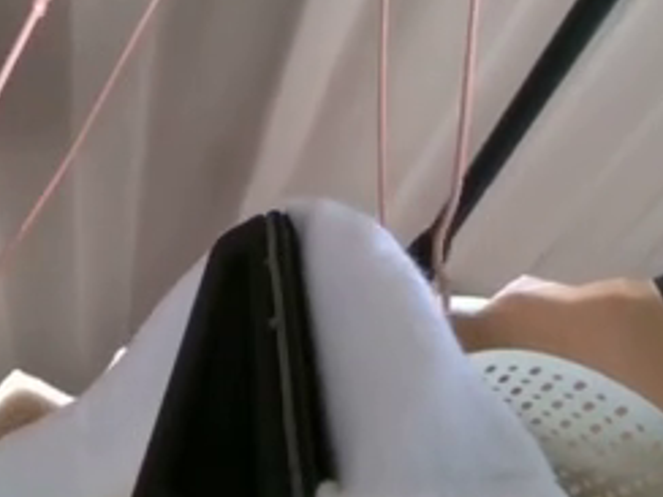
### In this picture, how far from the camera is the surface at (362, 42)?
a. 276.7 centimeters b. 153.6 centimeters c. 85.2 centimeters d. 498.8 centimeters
c

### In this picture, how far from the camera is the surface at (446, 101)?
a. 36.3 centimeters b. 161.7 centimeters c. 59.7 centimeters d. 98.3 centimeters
d

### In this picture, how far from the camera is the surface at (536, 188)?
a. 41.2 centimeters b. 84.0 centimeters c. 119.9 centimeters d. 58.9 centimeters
c

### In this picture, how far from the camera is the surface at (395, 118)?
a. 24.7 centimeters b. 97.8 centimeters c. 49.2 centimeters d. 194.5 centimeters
b

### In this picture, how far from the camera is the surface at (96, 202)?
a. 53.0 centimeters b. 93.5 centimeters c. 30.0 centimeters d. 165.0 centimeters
b

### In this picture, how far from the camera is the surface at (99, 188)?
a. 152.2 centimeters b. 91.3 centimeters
b

